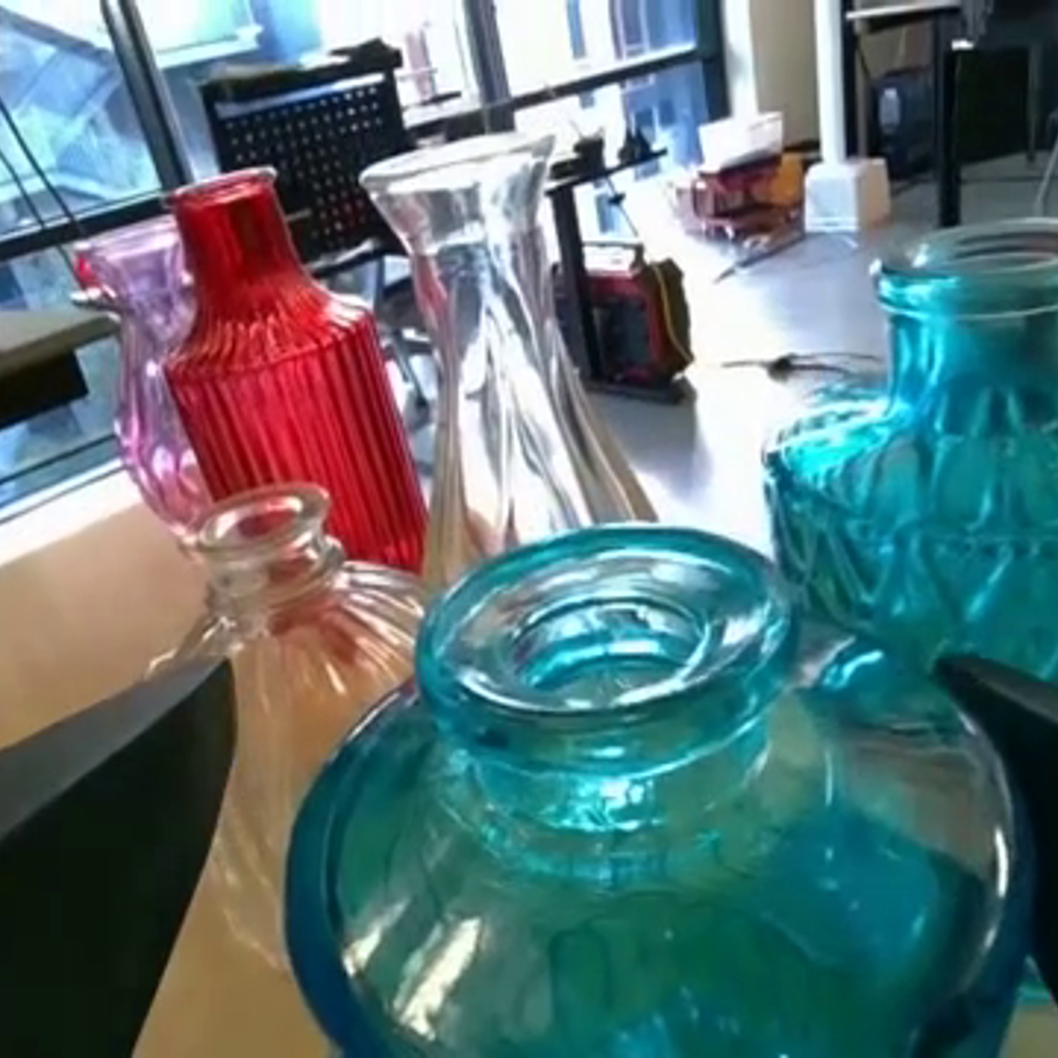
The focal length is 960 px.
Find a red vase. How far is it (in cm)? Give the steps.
Location: (280, 377)
Endpoints: (180, 411), (381, 357)
Size in the image = √((381 − 180)² + (411 − 357)²) = 208 px
True size ≈ 5.5 cm
Depth = focal length × true size ÷ size in the image = 960 × 5.5 ÷ 208 = 25.4 cm
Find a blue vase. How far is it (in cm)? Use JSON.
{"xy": [656, 836], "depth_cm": 7.5}
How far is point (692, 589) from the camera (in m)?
0.085
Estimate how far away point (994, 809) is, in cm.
8.1
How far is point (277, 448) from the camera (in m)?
0.251
